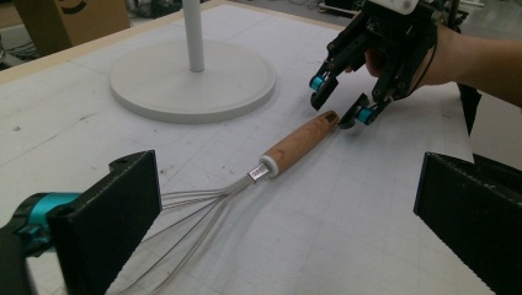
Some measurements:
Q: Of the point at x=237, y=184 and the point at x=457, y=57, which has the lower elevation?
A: the point at x=237, y=184
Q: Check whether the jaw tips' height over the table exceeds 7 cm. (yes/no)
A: yes
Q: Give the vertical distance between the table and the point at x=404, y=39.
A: 9.8 cm
